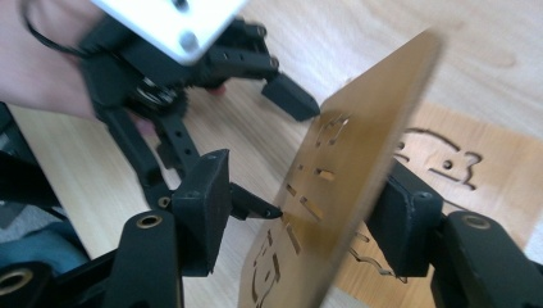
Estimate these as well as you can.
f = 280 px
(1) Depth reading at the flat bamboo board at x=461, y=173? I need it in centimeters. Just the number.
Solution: 17.3
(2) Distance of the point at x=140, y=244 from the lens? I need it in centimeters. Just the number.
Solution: 6.0
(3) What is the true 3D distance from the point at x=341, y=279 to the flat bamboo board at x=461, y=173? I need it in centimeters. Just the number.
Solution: 10.2
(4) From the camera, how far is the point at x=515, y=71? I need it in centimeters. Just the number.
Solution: 18.0
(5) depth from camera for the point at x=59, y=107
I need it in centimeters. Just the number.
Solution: 14.4
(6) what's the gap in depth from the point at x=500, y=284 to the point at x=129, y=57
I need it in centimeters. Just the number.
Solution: 7.2
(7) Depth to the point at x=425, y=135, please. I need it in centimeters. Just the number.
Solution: 18.1
